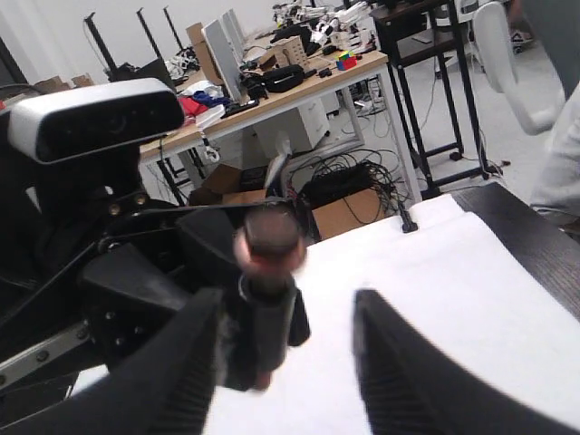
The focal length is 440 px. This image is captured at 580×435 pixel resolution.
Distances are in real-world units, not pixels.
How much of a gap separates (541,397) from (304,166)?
2.71 meters

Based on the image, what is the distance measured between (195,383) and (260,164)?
322.8 cm

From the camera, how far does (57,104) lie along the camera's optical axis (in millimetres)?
189

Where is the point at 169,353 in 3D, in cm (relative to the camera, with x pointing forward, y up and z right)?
(8.3, -2.9, -2.2)

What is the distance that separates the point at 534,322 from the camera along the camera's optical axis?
0.44 meters

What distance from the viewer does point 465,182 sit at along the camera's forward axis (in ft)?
7.07

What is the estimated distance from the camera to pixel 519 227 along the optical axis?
57.1 cm

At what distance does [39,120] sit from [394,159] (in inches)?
101.25

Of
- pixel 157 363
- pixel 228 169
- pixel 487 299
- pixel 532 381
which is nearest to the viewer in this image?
pixel 157 363

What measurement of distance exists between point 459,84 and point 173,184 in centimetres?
205.9

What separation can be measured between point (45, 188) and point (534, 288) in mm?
470

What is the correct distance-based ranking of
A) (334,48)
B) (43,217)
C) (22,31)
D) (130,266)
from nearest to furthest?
(130,266)
(43,217)
(334,48)
(22,31)

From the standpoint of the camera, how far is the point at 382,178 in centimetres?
221.4

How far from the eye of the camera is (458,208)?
64.8 centimetres

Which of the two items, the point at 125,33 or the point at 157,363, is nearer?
the point at 157,363

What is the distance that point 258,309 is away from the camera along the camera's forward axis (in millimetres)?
134

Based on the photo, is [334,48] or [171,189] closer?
[334,48]

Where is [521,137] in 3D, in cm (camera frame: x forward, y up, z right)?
(232.8, 31.2, 119.6)

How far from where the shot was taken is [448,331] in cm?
46.9

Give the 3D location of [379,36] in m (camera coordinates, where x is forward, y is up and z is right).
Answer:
(1.902, 0.684, 0.376)

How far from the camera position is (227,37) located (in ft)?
7.54

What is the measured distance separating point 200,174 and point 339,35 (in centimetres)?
170.9

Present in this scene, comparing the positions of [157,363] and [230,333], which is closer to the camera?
[157,363]
